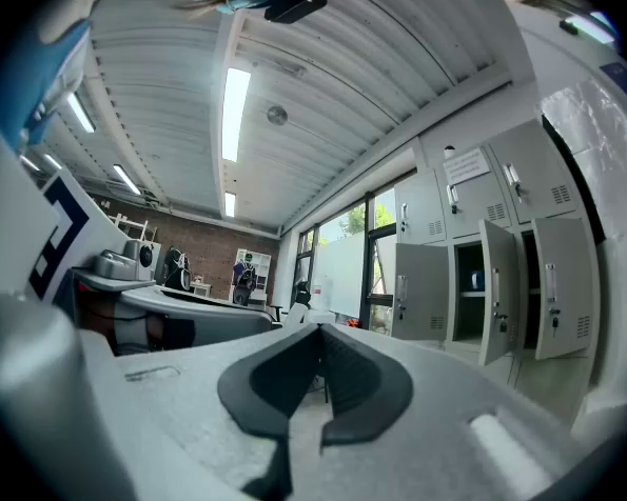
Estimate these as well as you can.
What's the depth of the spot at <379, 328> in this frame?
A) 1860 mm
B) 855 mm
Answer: A
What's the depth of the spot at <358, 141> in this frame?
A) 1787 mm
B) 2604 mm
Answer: A
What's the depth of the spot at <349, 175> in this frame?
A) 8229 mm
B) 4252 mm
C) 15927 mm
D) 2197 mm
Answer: D
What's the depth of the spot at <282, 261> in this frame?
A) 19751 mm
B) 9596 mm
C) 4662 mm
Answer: C
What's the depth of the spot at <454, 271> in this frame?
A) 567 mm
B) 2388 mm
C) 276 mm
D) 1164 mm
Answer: A
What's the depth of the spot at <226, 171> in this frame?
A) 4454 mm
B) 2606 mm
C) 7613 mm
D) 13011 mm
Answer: B
